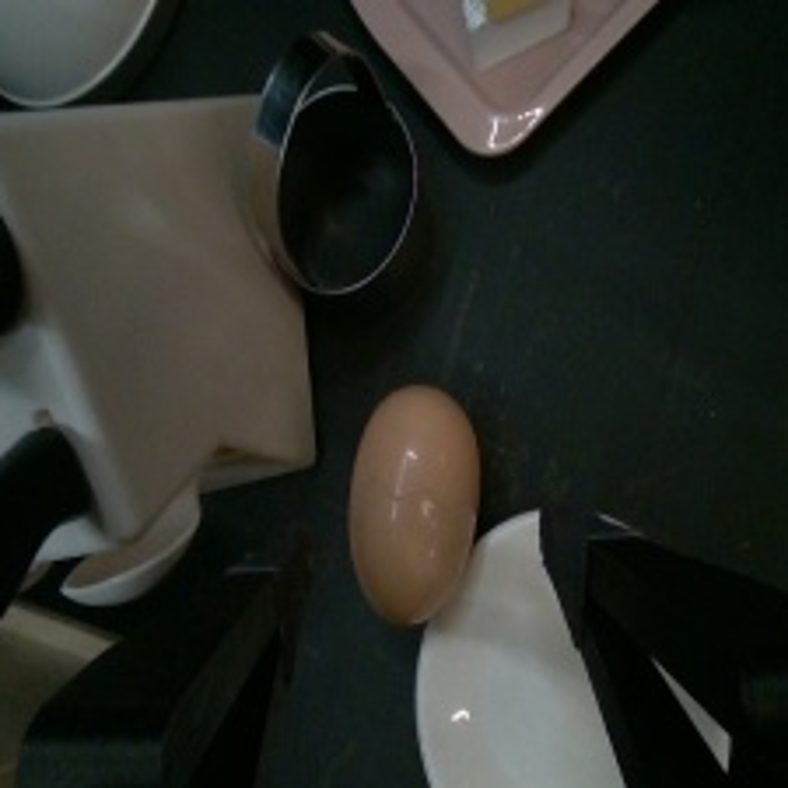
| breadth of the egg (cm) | 4.5 |
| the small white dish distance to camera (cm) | 19.5 |
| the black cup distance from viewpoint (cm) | 24.9 |
